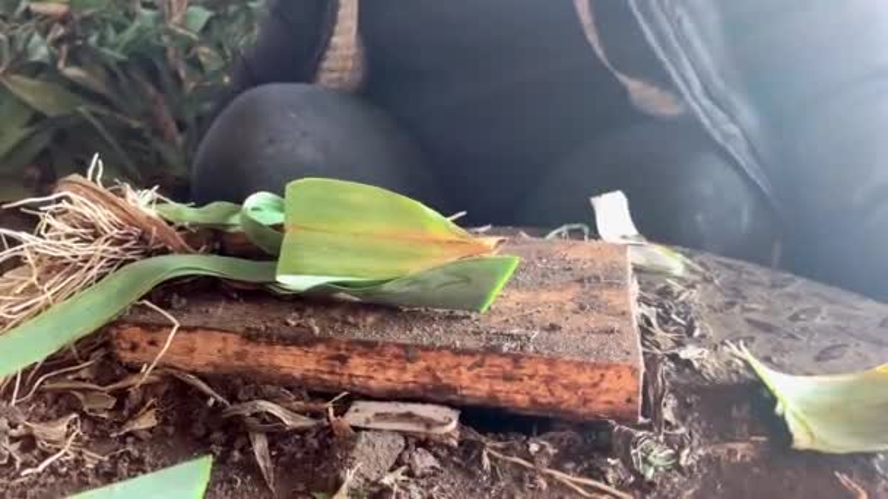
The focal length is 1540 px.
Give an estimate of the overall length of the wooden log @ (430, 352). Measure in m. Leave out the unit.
0.19
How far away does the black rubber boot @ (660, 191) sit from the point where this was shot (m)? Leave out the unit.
0.73
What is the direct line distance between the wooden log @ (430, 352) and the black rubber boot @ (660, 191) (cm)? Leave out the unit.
22
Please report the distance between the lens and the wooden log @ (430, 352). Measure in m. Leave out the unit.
0.55
